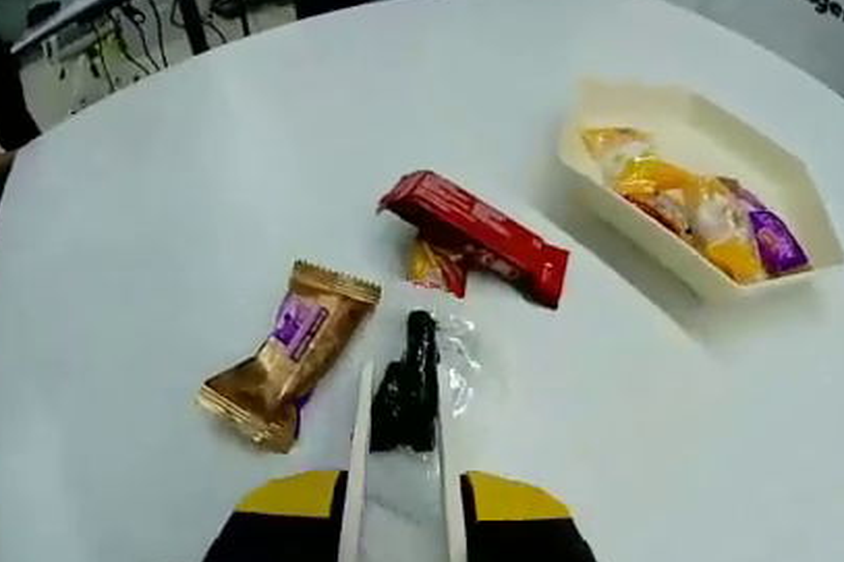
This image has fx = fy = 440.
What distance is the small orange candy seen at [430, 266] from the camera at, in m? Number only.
0.197
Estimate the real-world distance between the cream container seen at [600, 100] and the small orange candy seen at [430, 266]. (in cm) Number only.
20.3
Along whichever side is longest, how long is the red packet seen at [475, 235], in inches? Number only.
3.6
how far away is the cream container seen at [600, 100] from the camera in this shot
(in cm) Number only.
27.9
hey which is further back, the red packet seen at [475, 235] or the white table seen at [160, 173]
white table
